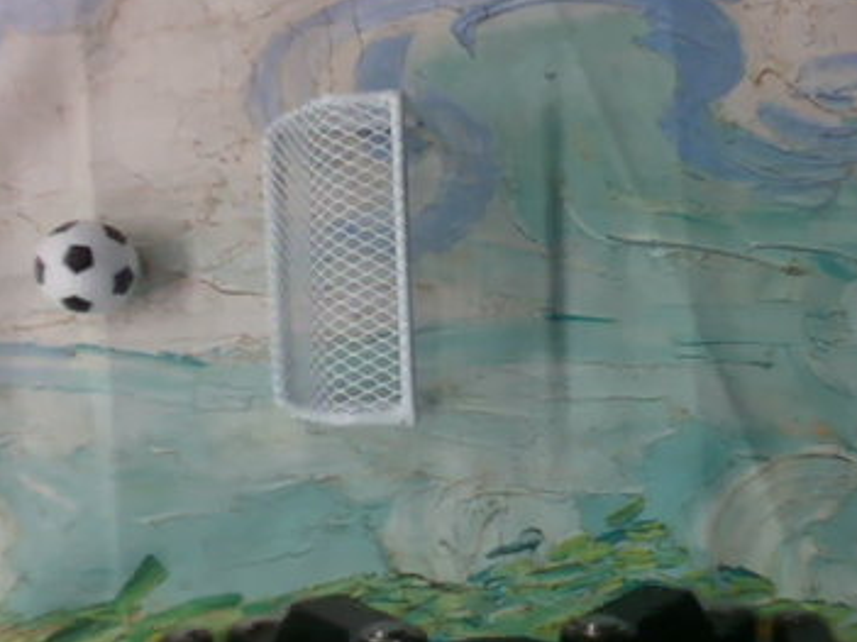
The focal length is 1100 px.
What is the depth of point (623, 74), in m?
0.422
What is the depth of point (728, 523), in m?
0.421
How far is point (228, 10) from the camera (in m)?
0.423
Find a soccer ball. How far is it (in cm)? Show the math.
Pixel: (84, 262)
Opposite edges: (87, 223), (87, 311)
Size in the image = 311 - 223 = 88 px
Actual size ≈ 3.1 cm
Depth = focal length · actual size / size in the image = 1100 · 3.1 / 88 = 38.8 cm
